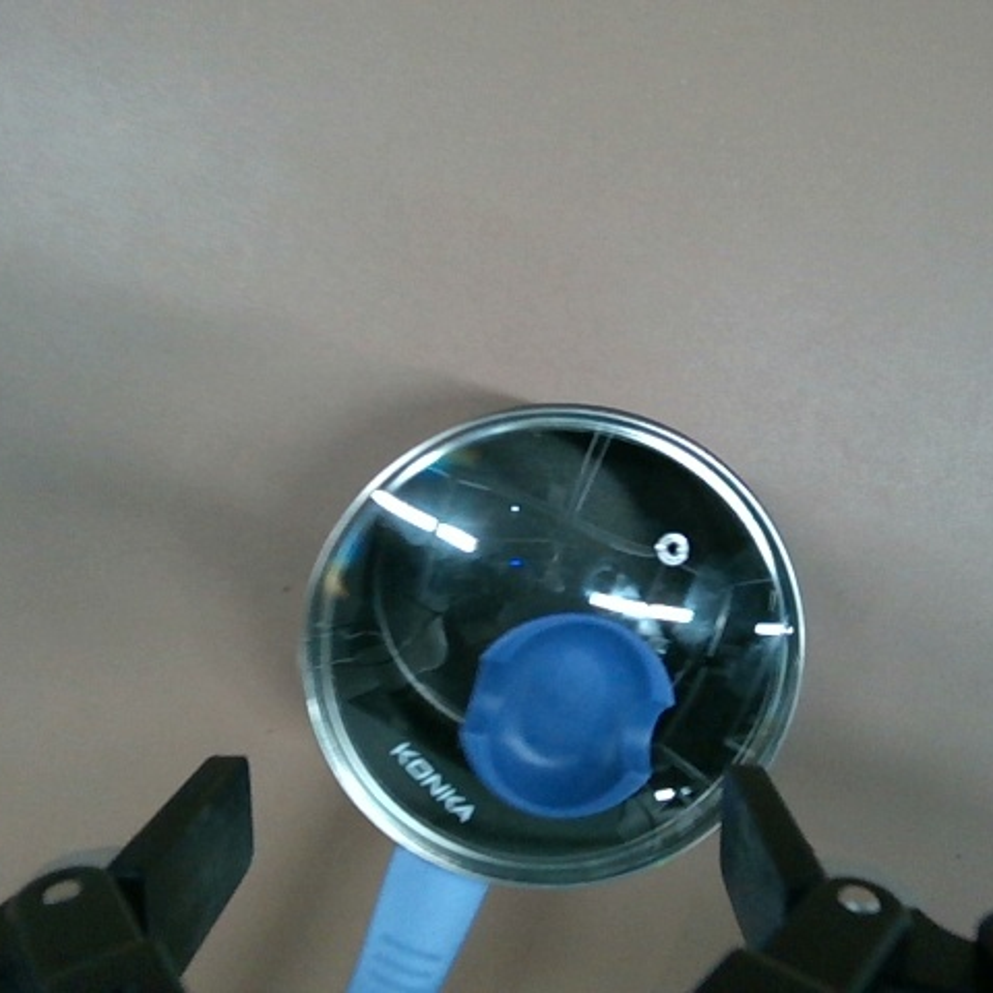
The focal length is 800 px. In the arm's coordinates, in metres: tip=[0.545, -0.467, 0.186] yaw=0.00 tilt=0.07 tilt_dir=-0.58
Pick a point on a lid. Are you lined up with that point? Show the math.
Lid: at (538, 538)
Spot straight below the gripper: (487, 701)
Error right in the picture ~ 0.021 m
Error up in the picture ~ 0.028 m
Picture right, in the arm's axes = (cos(yaw), sin(yaw)) = (cos(0.00), sin(0.00)) = (1.000, 0.000)
Picture up, in the arm's axes = (-sin(yaw), cos(yaw)) = (0.000, 1.000)
Move = error right * picture right + error up * picture up = 0.021 * (1.000, 0.000) + 0.028 * (0.000, 1.000) = (0.021, 0.028) m
New position = tip + move = (0.545, -0.467) + (0.021, 0.028) = (0.566, -0.439) m
Distance to move = sqrt(0.021**2 + 0.028**2) = 0.035 m
Lined up (within 0.02 m)? 0.035 >= 0.02, so no
